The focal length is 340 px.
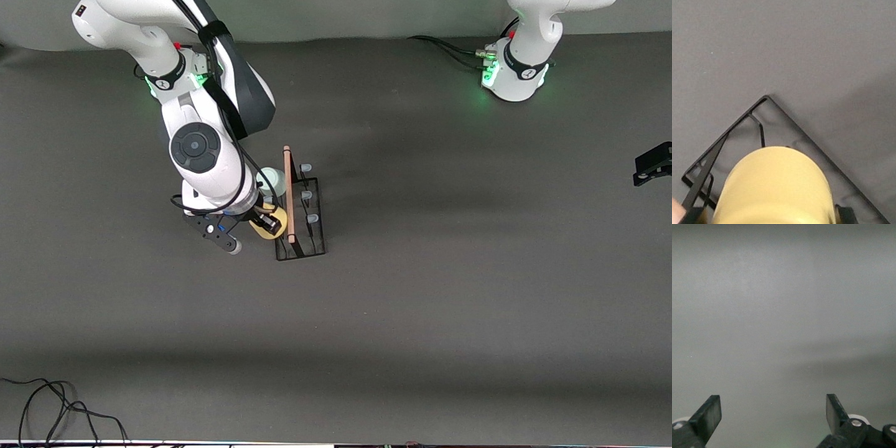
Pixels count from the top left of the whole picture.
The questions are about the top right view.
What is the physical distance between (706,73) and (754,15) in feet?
0.26

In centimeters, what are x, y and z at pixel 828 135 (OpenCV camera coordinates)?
(4.9, 2.6, 36.8)

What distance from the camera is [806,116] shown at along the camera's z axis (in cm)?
36.3

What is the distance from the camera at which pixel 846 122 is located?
0.36 meters

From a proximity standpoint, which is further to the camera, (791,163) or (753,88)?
(753,88)

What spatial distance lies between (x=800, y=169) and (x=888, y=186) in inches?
9.46

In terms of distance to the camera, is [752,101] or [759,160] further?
[752,101]

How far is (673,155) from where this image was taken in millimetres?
369

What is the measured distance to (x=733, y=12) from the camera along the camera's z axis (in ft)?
1.11

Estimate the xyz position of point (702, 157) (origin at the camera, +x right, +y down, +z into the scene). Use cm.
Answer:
(-8.9, 5.0, 36.7)

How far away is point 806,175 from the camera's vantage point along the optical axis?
171mm

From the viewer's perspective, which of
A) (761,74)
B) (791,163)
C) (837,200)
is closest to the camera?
(791,163)

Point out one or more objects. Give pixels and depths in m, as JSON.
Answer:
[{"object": "yellow cup", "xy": [771, 220], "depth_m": 0.130}]

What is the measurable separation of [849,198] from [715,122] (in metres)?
0.17

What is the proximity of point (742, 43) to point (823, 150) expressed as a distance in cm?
14.4

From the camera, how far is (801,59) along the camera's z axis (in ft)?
1.15

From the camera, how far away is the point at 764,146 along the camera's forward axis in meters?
0.37

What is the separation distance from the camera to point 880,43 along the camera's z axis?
0.35 meters
